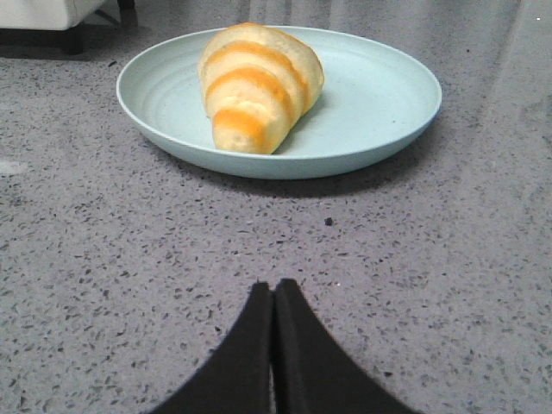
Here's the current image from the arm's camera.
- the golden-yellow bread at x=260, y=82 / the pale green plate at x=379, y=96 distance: 10.8 centimeters
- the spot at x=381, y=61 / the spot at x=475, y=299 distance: 20.6 centimeters
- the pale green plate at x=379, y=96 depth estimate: 30.2 centimeters
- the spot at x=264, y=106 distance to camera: 22.9 centimeters
